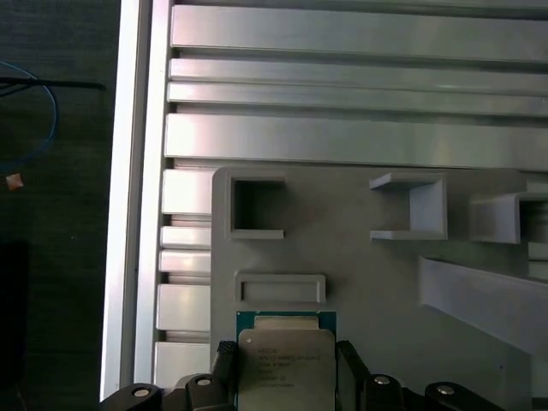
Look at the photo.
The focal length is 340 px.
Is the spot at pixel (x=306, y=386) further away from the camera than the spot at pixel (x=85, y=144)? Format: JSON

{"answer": false}

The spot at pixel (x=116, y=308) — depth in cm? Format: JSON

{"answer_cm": 23.1}

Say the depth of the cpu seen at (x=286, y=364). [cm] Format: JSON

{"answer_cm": 14.1}

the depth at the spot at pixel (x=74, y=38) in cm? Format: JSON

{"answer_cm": 110.6}

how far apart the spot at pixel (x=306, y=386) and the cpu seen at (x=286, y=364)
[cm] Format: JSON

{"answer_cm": 1.2}

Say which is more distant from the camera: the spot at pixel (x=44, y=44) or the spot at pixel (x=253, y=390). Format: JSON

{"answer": "spot at pixel (x=44, y=44)"}

